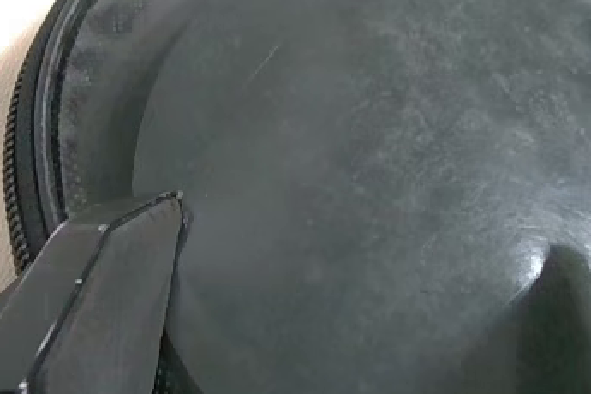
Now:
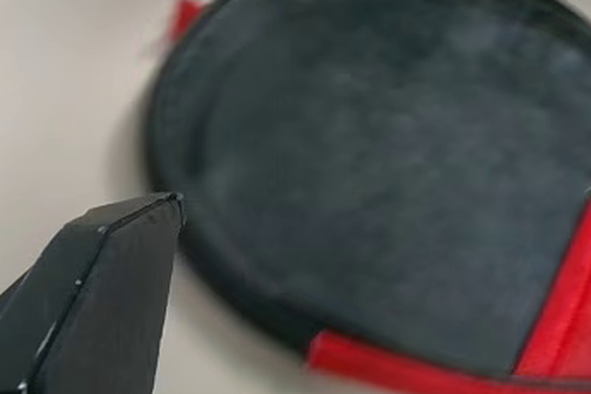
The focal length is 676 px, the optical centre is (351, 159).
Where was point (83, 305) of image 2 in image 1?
on the gripper
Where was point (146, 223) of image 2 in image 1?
on the gripper
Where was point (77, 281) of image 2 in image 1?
on the gripper
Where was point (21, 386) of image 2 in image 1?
on the gripper
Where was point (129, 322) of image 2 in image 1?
on the gripper
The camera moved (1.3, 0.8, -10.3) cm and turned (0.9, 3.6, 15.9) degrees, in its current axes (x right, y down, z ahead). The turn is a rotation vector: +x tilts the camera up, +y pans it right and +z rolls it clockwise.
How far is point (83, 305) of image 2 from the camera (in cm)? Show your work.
Match in image 1: it moves with the camera, so can't triangulate
Depth by eye ≈ 6.6 cm
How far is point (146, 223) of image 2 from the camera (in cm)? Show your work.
Match in image 1: it moves with the camera, so can't triangulate
Depth by eye ≈ 8.7 cm
